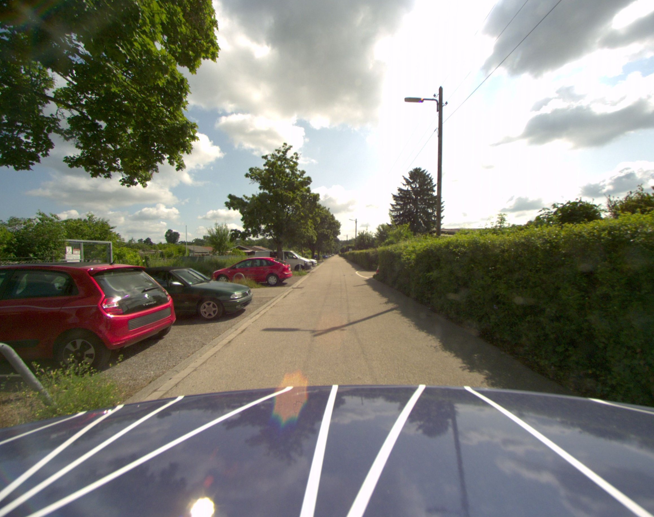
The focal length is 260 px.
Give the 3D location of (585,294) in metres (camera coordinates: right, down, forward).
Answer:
(2.86, 0.40, 2.75)

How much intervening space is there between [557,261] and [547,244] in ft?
1.08

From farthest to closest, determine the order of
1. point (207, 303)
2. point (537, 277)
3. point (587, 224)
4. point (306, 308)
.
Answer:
1. point (306, 308)
2. point (207, 303)
3. point (587, 224)
4. point (537, 277)

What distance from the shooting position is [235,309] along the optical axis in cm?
659

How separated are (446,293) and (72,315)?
6.63 metres

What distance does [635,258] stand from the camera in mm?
2205

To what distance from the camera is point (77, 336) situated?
11.7 ft

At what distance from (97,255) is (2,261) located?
813cm

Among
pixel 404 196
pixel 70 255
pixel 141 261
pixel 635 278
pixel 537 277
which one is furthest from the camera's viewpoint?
pixel 404 196

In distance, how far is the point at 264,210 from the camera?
55.9 ft

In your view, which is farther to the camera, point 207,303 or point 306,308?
point 306,308

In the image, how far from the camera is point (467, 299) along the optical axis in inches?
203

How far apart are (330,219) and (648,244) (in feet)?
144

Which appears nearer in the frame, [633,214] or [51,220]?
[633,214]

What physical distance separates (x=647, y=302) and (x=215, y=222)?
32.4m

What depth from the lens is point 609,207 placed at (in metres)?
3.24

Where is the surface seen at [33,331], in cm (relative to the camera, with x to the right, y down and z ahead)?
(-388, 96, 356)

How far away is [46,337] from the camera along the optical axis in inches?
140

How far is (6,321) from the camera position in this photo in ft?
11.8

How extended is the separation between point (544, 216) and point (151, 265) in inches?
621

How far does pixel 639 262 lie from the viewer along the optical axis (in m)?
2.17

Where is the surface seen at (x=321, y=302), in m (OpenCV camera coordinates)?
(-0.17, 1.51, 8.83)

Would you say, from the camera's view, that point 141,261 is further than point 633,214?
Yes
